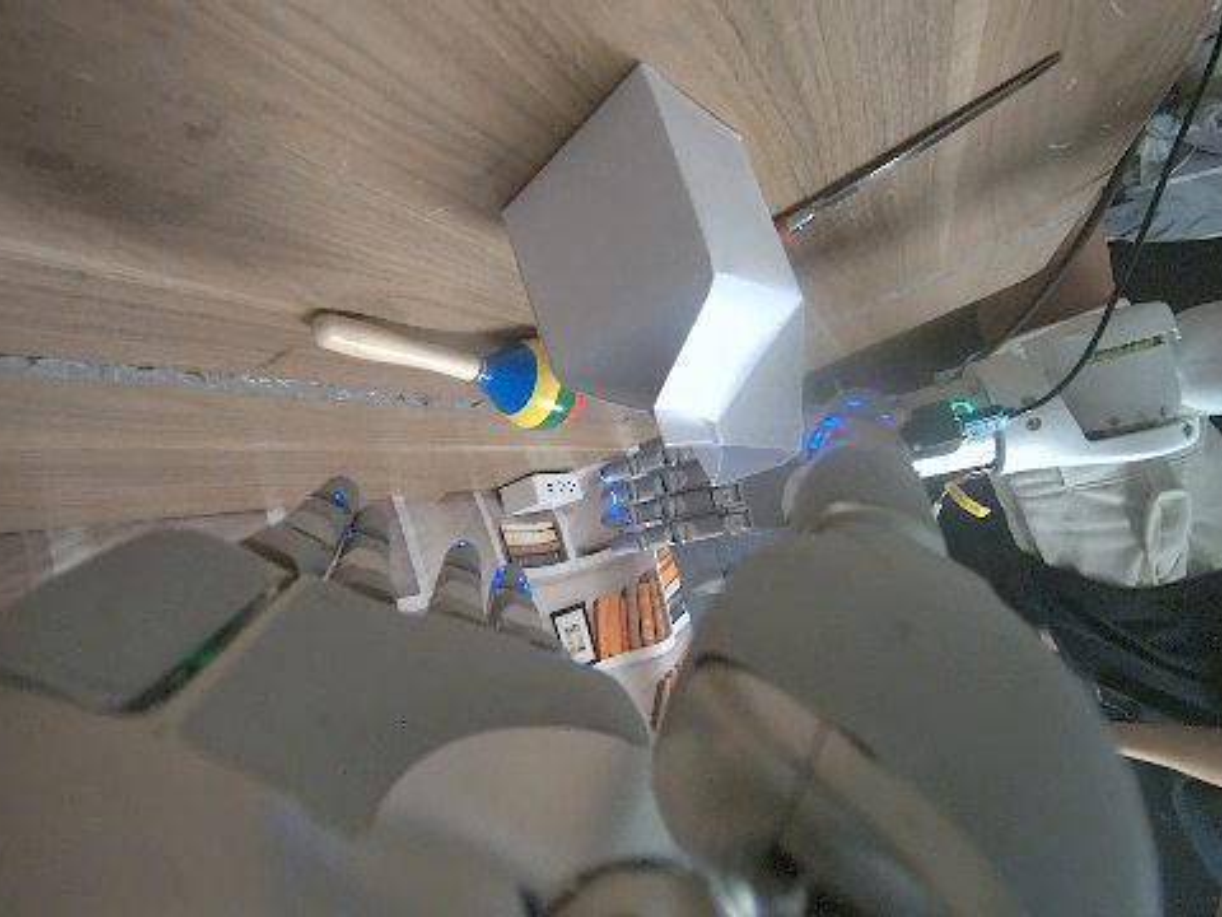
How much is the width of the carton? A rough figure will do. 9 cm
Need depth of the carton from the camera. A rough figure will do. 18 cm
